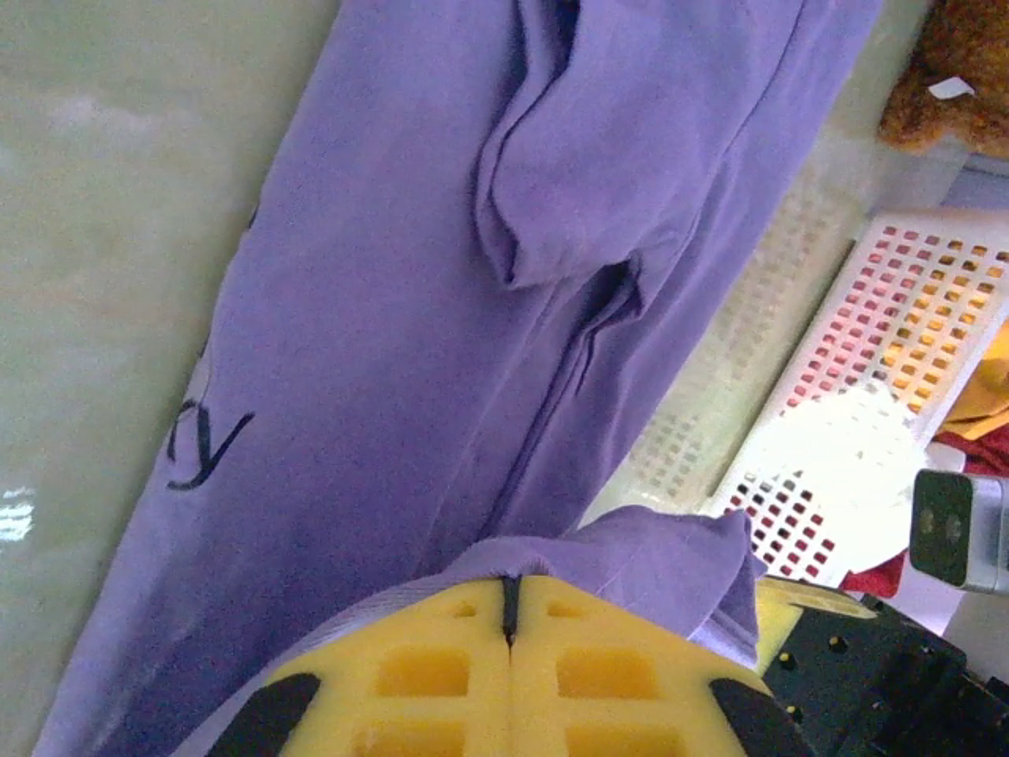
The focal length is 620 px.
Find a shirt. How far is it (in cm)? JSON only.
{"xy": [393, 316], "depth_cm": 15.9}
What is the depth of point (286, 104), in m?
0.116
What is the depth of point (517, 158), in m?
0.154
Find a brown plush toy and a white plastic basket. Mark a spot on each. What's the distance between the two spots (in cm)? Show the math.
Brown plush toy: at (953, 71), depth ≈ 33.7 cm
White plastic basket: at (899, 347), depth ≈ 40.5 cm
Gap across the image ≈ 14.9 cm
Depth gap = 40.5 - 33.7 = 6.8 cm
Total distance = sqrt(gap across the image^2 + depth gap^2) = sqrt(14.9^2 + 6.8^2) = 16.4 cm
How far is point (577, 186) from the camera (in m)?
0.163
